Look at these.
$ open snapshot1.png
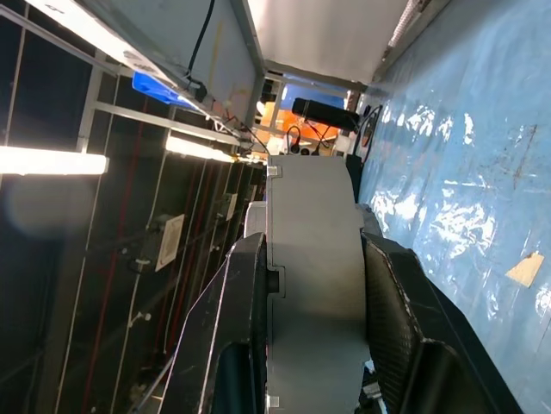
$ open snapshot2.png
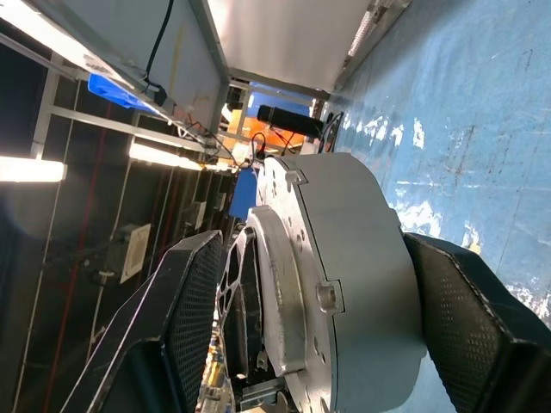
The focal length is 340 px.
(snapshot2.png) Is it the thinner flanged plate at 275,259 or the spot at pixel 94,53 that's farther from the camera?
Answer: the spot at pixel 94,53
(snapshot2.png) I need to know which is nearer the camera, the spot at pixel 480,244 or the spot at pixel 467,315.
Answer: the spot at pixel 467,315
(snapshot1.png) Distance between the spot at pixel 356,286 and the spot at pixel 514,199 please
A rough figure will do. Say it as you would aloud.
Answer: twenty-five centimetres
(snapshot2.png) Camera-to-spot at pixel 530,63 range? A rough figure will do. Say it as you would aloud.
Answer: twenty-four centimetres
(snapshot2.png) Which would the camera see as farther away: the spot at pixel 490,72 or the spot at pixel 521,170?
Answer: the spot at pixel 490,72
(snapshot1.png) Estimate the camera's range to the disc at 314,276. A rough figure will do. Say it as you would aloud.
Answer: eight centimetres
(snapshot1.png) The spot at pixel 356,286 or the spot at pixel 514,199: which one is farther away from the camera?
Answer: the spot at pixel 514,199
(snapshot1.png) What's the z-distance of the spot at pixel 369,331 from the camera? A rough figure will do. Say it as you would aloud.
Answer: eight centimetres
